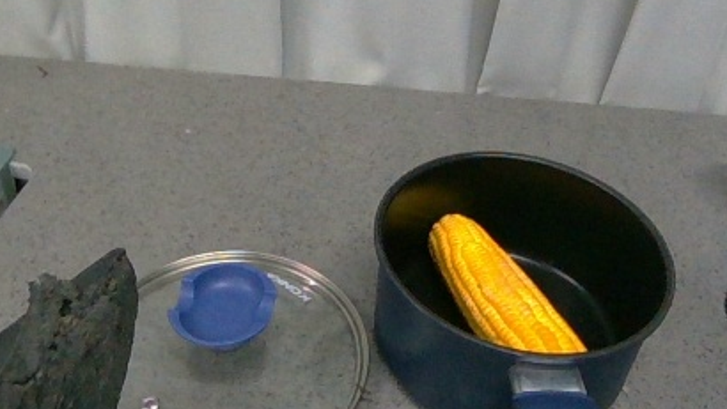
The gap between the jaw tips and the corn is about 30.6 centimeters.
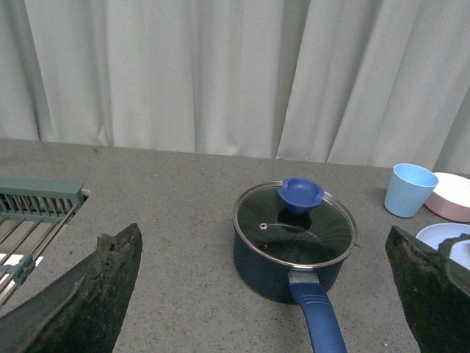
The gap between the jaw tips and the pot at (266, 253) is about 25.8 centimeters.
